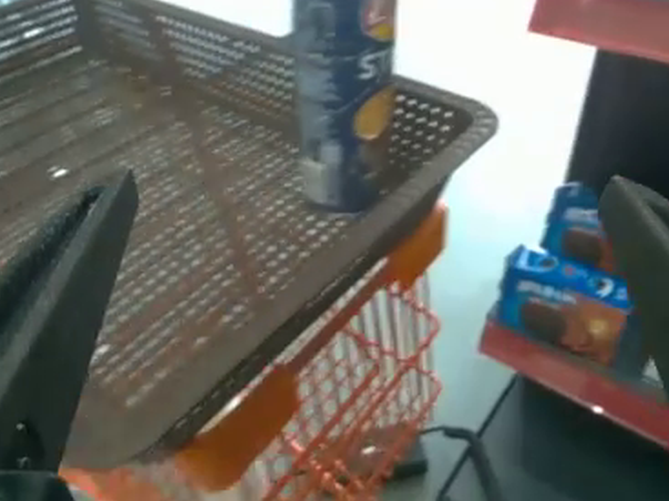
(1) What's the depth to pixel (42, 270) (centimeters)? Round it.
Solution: Depth: 10 cm.
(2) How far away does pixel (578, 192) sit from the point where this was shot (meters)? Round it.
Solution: Roughly 0.79 m.
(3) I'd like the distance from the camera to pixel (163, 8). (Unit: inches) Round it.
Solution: I'd estimate 23 in.
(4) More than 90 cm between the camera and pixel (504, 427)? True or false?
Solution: true
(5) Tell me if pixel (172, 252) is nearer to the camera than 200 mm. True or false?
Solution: false
